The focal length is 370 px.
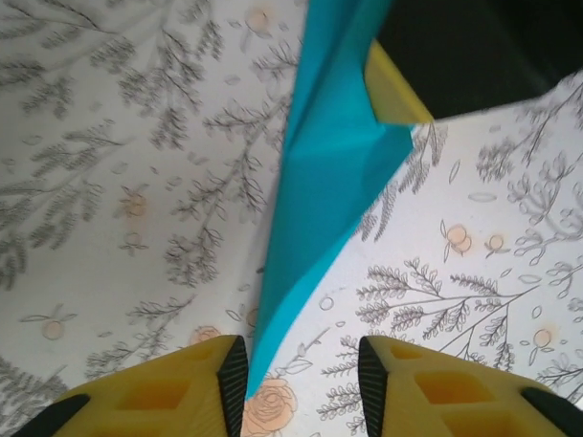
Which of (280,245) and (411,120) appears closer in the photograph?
(411,120)

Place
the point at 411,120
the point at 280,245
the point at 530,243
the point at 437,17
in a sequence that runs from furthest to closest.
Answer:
the point at 530,243 → the point at 280,245 → the point at 411,120 → the point at 437,17

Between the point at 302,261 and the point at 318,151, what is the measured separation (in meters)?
0.048

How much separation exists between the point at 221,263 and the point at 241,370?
0.083 metres

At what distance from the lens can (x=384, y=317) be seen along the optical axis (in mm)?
174

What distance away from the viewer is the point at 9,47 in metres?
0.153

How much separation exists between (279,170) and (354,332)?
0.271 ft

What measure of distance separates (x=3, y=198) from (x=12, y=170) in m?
0.012

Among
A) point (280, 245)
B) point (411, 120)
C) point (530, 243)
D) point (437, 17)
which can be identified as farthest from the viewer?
point (530, 243)

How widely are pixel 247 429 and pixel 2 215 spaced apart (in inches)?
5.61

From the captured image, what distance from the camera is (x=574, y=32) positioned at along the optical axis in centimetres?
9.5

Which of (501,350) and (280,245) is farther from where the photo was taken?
(501,350)

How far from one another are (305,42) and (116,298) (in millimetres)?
140

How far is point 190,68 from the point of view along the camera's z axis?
16.0 cm

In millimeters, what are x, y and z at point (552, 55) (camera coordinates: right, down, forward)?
(73, -45, 101)

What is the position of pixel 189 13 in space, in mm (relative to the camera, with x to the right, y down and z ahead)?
(-44, -88, 158)

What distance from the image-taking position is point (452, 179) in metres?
0.173

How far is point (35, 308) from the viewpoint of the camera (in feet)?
0.527

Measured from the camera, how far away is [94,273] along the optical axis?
16.2 centimetres

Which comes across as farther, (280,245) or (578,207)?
(578,207)

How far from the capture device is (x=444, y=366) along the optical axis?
0.071 metres

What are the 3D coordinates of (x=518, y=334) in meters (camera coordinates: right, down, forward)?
(0.112, 0.057, 0.181)

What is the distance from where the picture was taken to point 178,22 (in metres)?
0.158
